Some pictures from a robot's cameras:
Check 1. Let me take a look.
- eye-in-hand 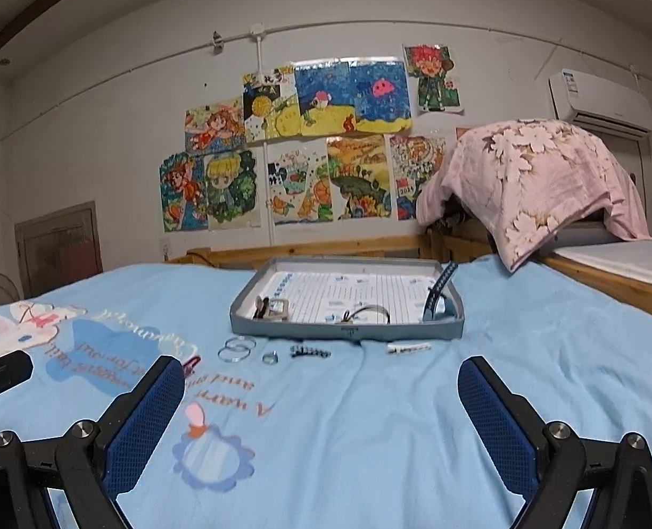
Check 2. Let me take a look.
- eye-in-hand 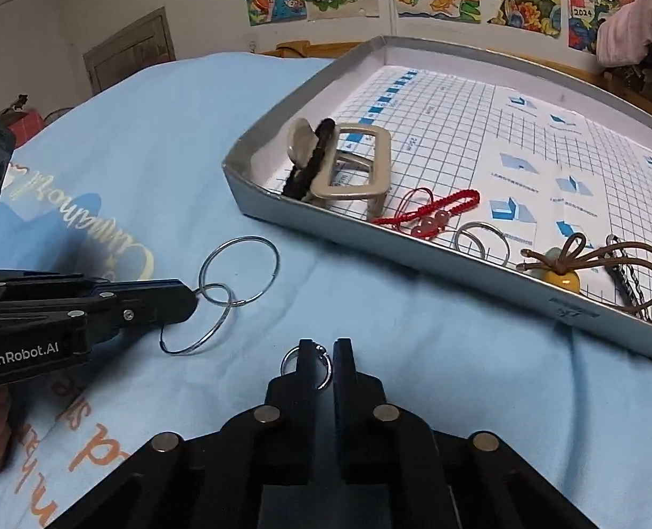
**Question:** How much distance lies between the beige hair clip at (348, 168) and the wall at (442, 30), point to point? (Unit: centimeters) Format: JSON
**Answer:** {"result_cm": 94.3}

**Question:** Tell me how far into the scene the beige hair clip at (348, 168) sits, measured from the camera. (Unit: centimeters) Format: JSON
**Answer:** {"result_cm": 18.5}

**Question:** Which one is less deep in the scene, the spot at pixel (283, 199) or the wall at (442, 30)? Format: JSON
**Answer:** {"result": "spot at pixel (283, 199)"}

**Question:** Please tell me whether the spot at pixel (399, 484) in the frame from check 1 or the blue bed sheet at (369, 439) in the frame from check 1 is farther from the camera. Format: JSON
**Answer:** {"result": "blue bed sheet at (369, 439) in the frame from check 1"}

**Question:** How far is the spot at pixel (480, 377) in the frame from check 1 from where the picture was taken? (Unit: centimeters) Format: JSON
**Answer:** {"result_cm": 8.8}

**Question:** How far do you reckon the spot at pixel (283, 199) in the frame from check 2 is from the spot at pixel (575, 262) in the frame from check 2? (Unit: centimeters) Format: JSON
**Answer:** {"result_cm": 13.5}

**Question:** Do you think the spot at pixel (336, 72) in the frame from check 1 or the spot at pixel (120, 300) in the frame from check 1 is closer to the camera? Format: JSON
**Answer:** {"result": "spot at pixel (120, 300) in the frame from check 1"}

